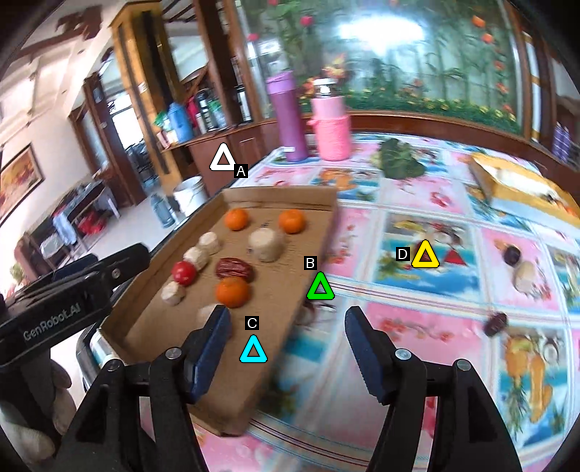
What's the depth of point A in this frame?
Approximately 57.1 inches

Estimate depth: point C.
Approximately 7.1 inches

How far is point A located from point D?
Approximately 60.6 inches

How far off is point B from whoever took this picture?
Approximately 8.8 inches

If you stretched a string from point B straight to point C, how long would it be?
Approximately 3.6 inches

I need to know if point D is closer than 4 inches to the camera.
No

